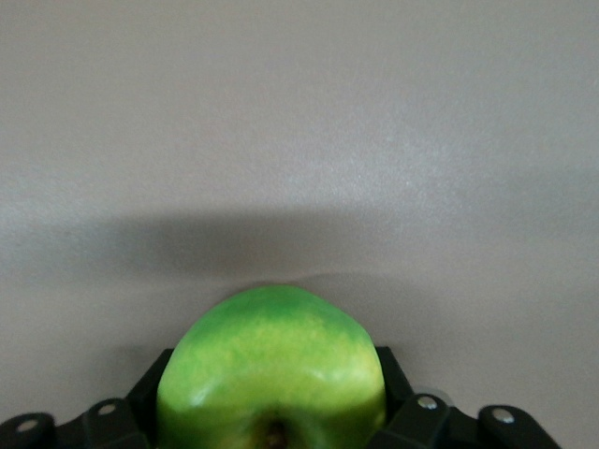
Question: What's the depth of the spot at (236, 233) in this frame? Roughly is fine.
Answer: around 6 inches

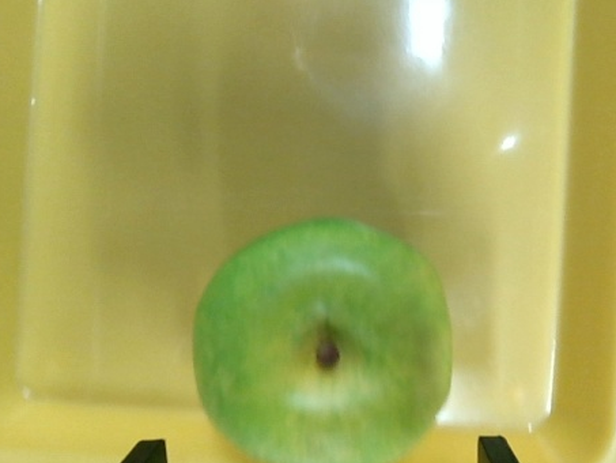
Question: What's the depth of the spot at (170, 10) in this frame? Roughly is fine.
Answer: around 9 inches

